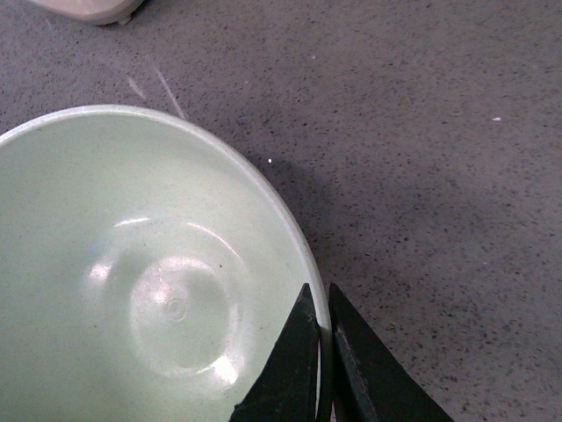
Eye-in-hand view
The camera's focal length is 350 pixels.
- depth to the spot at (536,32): 26 cm
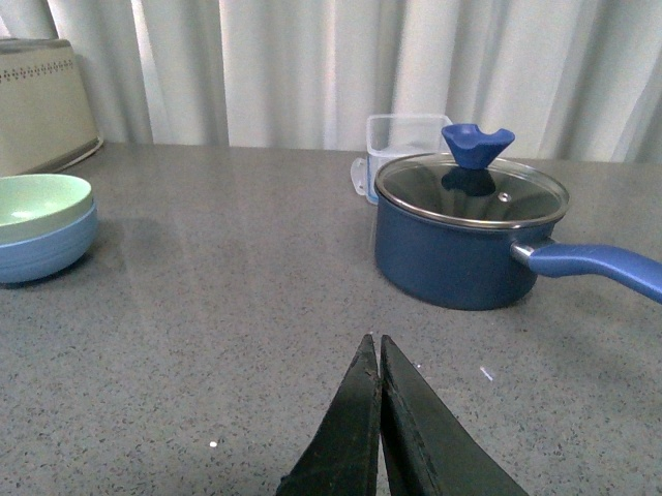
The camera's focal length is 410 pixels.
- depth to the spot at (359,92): 71 cm
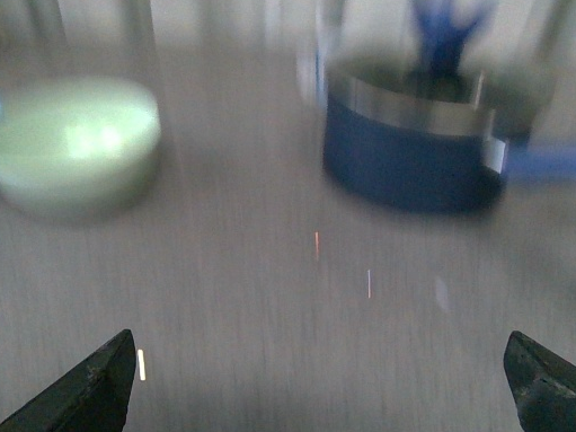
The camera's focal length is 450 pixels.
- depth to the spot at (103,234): 31 cm
